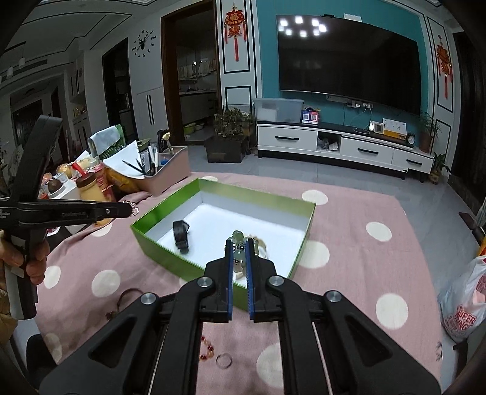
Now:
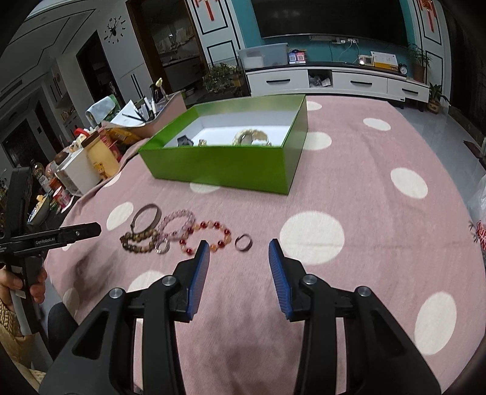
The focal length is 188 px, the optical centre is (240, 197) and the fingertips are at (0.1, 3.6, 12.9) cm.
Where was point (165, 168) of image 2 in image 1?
[155, 253]
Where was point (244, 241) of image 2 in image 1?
[225, 359]
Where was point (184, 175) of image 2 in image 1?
[174, 268]
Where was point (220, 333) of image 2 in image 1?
out of view
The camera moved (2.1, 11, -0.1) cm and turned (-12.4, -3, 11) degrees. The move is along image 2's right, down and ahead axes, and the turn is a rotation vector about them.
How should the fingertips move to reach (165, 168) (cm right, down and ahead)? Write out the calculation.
In image 1: (155, 253)
Lens distortion: too large to triangulate
Estimated depth: about 31.1 cm
Right of the camera: about -13.4 cm
Down from the camera: about -5.1 cm
From the fingertips = (right, down, depth) - fingertips = (-13.4, -5.1, 31.1) - (0.1, 3.6, 12.9) = (-13.5, -8.7, 18.2) cm
Would the fingertips close on that exact spot? no
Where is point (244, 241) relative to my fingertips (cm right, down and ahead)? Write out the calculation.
In image 1: (225, 359)
Lens distortion: too large to triangulate
Estimated depth: about 20.8 cm
Right of the camera = (x - centre x) * depth / focal length = (244 - 240) * 20.8 / 188 = 0.4 cm
Down from the camera = (y - centre y) * depth / focal length = (241 - 197) * 20.8 / 188 = 4.9 cm
From the fingertips = (right, down, depth) - fingertips = (0.4, 4.9, 20.8) - (0.1, 3.6, 12.9) = (0.3, 1.3, 7.9) cm
Would the fingertips close on that exact spot? no
